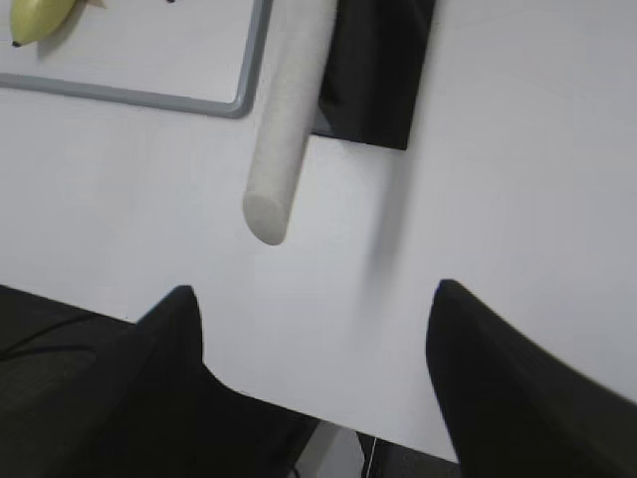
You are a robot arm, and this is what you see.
> Does the black stand @ (372, 70) appear on the left or right relative to the tool tip?
right
> What is the depth gap between the gripper fingertips and the black stand @ (372, 70), along the approach direction only? Use centimetres. Number only.
22.6
> To get the black stand @ (372, 70) straight ahead of the gripper, up or down in its camera view?
up
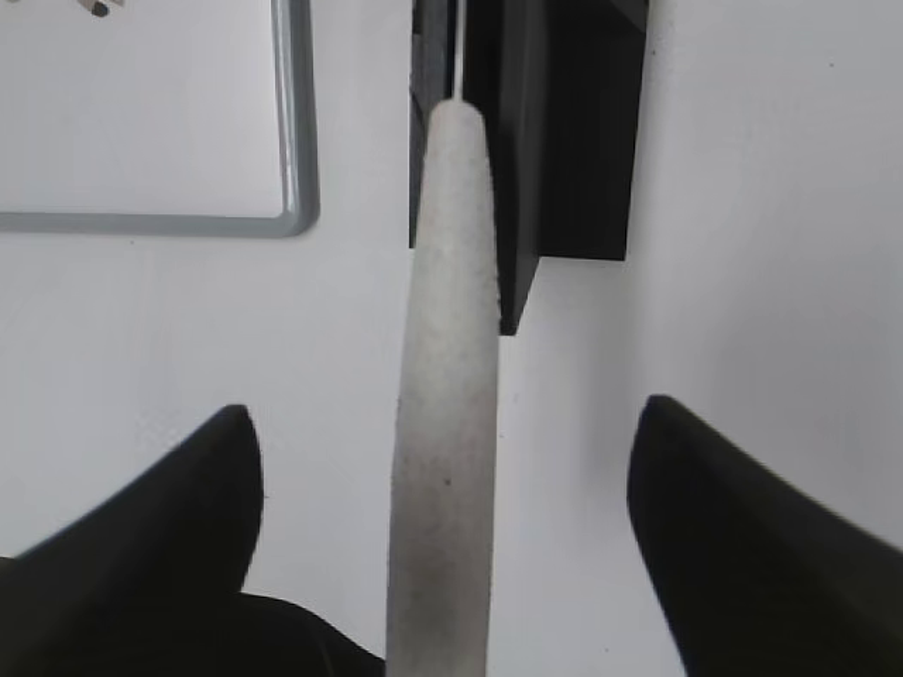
> Does the black stand @ (565, 127) appear on the left or right relative to the tool tip?
right
> What is the depth gap between the gripper fingertips and the black stand @ (565, 127), along the approach direction only? Use centimetres. Number only.
14.1
> To get the black stand @ (565, 127) straight ahead of the gripper, up or down in its camera view?
up
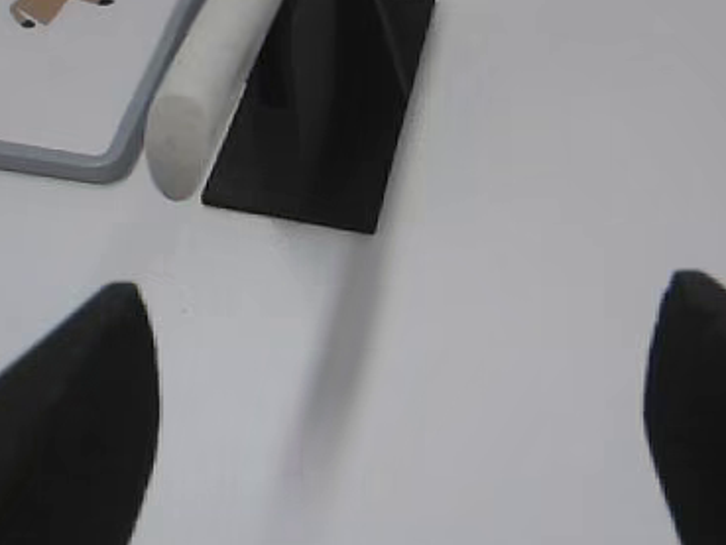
> Does the handle @ (235, 52) appear on the left or right relative to the tool tip?
left
> What is the depth gap between the gripper fingertips and the handle @ (235, 52), along the approach direction only? Use centimetres. Number only.
17.4
